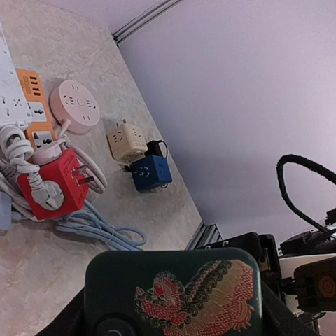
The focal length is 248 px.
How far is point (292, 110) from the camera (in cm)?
64.6
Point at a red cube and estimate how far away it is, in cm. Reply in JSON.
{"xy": [73, 193], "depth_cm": 25.4}
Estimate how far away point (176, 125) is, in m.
0.790
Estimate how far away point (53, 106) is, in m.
0.374
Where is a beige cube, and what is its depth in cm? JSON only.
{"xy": [127, 140], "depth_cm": 46.9}
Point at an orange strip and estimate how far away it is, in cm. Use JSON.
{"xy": [32, 91], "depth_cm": 32.3}
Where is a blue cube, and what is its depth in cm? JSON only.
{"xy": [150, 173], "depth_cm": 50.1}
